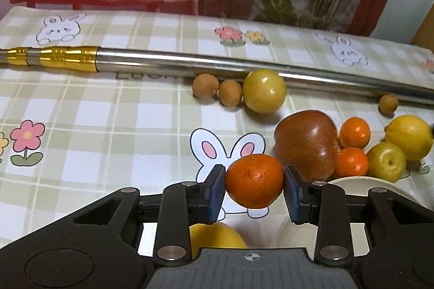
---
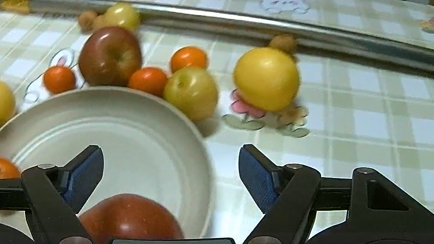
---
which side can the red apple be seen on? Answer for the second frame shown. left
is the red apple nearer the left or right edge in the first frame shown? right
